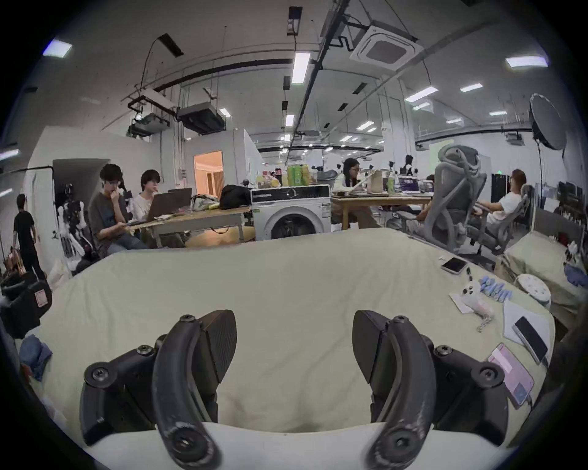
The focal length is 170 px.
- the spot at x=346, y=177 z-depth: 77.4 inches
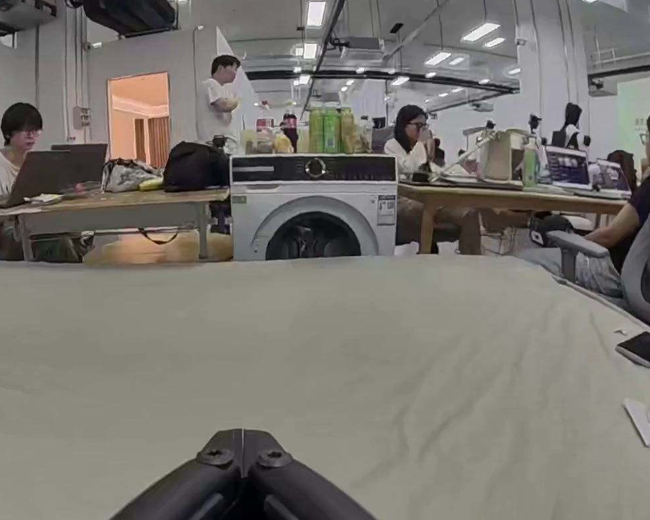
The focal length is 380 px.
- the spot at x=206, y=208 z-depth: 50.4 inches
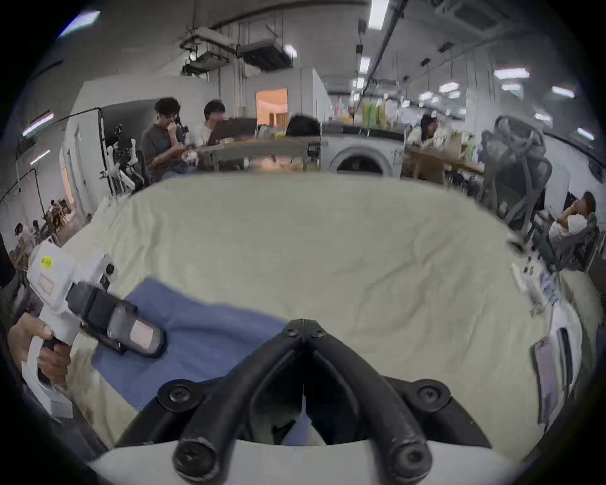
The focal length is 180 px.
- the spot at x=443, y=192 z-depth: 27.4 inches
